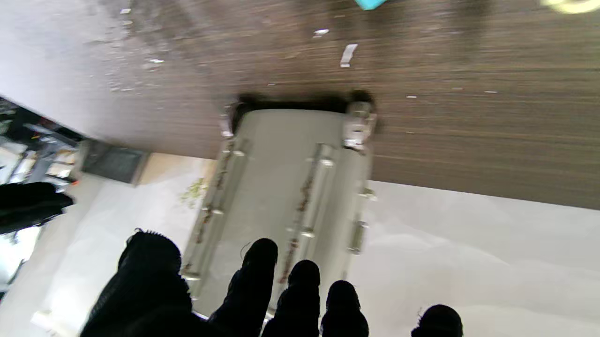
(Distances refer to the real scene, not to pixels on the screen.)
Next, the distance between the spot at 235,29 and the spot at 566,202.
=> ~48.5 cm.
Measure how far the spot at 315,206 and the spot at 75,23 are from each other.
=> ~37.0 cm.
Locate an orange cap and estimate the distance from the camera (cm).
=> I don't see the orange cap anywhere in the frame.
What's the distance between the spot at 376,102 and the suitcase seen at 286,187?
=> ~13.4 cm.
